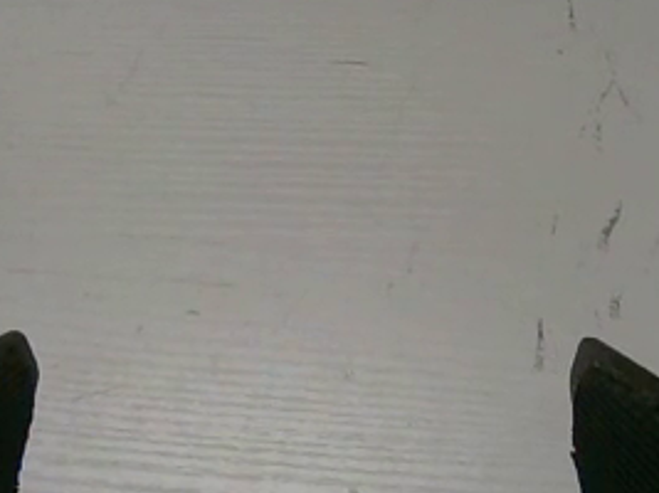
In the real scene, point <11, 479> and point <35, 60> are separated by 0.208 m, point to point.
In the real scene, point <546, 92> and point <341, 1> are separated by 0.076 m, point to point.
In the real scene, point <331, 287> and point <403, 220> are separated by 0.030 m, point to point.
